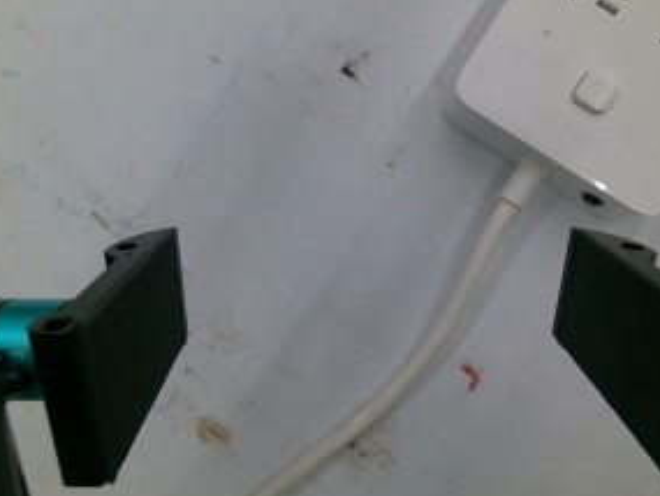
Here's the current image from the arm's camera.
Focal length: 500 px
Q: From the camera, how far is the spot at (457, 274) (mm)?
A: roughly 206 mm
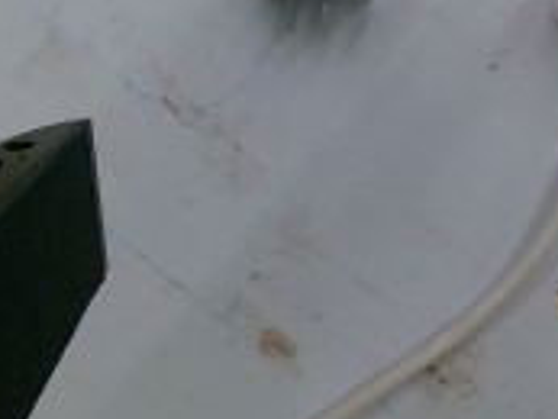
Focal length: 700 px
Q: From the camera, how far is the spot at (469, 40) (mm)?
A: roughly 264 mm
